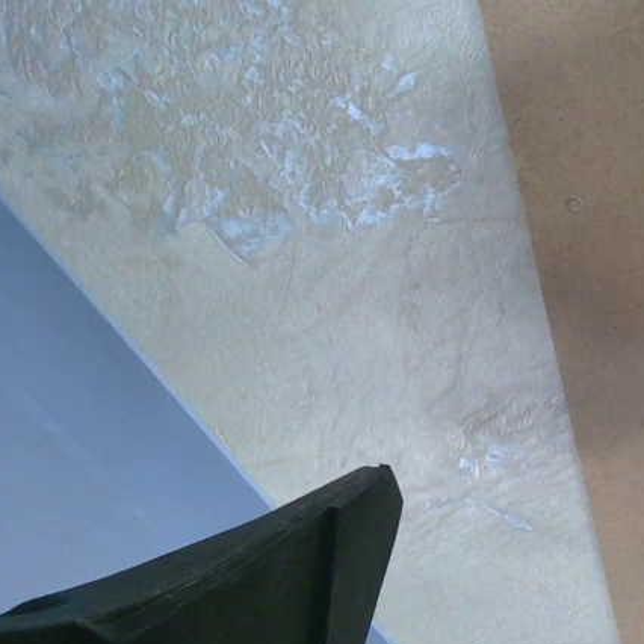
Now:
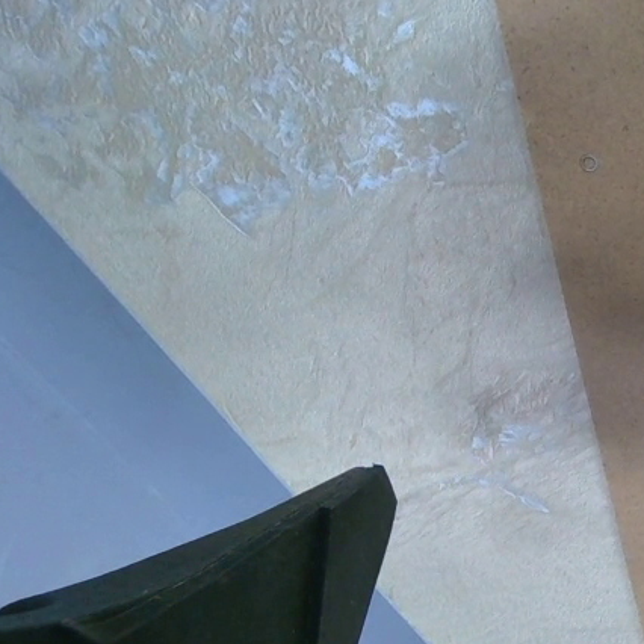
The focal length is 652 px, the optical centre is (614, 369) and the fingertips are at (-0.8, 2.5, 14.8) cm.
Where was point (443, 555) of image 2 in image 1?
[428, 573]
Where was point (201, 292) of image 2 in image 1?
[200, 318]
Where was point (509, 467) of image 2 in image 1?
[494, 486]
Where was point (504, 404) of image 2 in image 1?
[490, 426]
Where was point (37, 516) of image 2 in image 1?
[24, 532]
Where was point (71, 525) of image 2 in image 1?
[57, 542]
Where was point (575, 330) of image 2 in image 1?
[559, 356]
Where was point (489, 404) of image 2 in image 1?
[476, 426]
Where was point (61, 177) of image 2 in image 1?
[68, 209]
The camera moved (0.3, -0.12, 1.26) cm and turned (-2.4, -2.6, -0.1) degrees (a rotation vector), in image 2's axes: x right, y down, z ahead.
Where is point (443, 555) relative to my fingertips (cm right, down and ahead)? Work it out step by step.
Same point in image 1: (428, 573)
Lens distortion: small
With the camera's turn undone = (428, 573) rotated by (2.4, 2.6, 0.1) degrees = (461, 541)
Shift in x = 461 − 443 = 18 px
Pixels from centre = 461 − 614 = -153 px
Depth = (focal length × move right − pixels from centre × move ahead) ÷ shift = (652 × 0.3 − (-153) × 1.26) ÷ 18 = (195.6 − (-192.78)) ÷ 18 = 388.38 ÷ 18 = 21.6 cm
Right of the camera = (x − centre x) × depth ÷ focal length = (443 − 614) × 21.6 ÷ 652 = -5.7 cm
Down from the camera = (y − centre y) × depth ÷ focal length = (555 − 369) × 21.6 ÷ 652 = 6.2 cm
Offset = (right, down, depth) − fingertips = (-5.7, 6.2, 21.6) − (-0.8, 2.5, 14.8) = (-4.9, 3.7, 6.8) cm
Between the fingers? no
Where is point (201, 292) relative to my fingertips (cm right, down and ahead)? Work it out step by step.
Same point in image 1: (200, 318)
Lens distortion: small
With the camera's turn undone = (200, 318) rotated by (2.4, 2.6, 0.1) degrees = (239, 291)
Shift in x = 239 − 201 = 38 px
Pixels from centre = 239 − 614 = -375 px
Depth = (focal length × move right − pixels from centre × move ahead) ÷ shift = (652 × 0.3 − (-375) × 1.26) ÷ 38 = (195.6 − (-472.5)) ÷ 38 = 668.1 ÷ 38 = 17.6 cm
Right of the camera ≈ -11.3 cm
Down from the camera ≈ -2.1 cm
Offset = (right, down, depth) − fingertips = (-11.3, -2.1, 17.6) − (-0.8, 2.5, 14.8) = (-10.5, -4.6, 2.8) cm
Between the fingers? no
